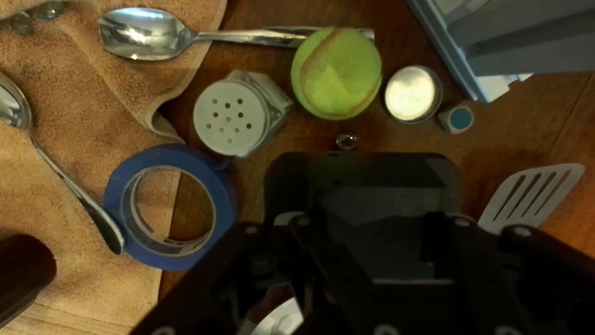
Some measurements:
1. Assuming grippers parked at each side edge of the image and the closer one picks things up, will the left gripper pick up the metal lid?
No.
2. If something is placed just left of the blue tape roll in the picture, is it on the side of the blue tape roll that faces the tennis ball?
No.
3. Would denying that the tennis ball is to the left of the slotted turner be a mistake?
Yes.
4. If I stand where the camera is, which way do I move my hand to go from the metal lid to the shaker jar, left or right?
Left.
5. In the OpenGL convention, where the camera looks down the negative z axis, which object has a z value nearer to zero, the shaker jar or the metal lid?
The shaker jar.
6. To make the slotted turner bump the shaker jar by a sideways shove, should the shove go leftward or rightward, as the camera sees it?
Leftward.
